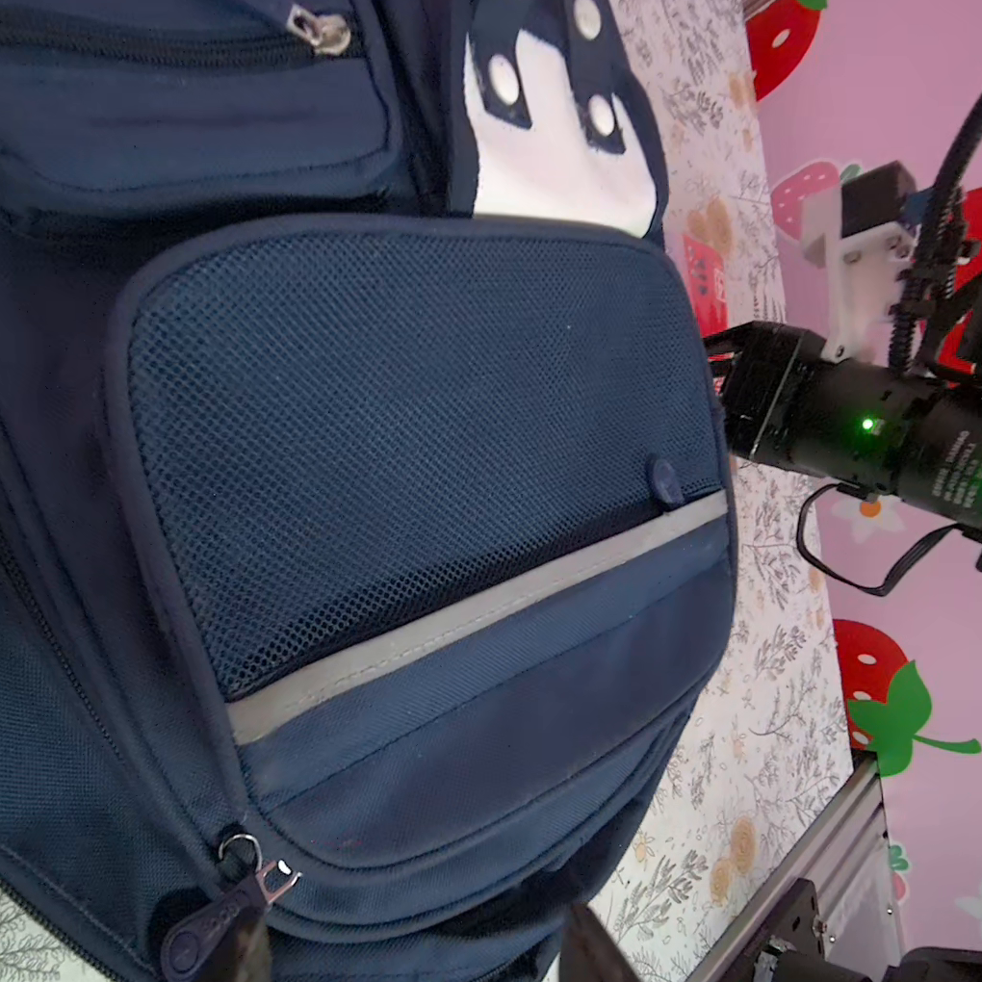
To move the pocket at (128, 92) to the centre of the picture, should it be slid left or right? -> Right.
Suppose the bag at (237, 529) moved straight down the image without any sideways drift. Would it end up in the left half of the frame? -> Yes.
Drag the bag at (237, 529) horizontally toward the nearest side edge of the frame. Which of its sides is at the front, right or left? -> Left.
To group a napkin with the pocket, which side of the photo, right or left, should it be placed on? -> Left.
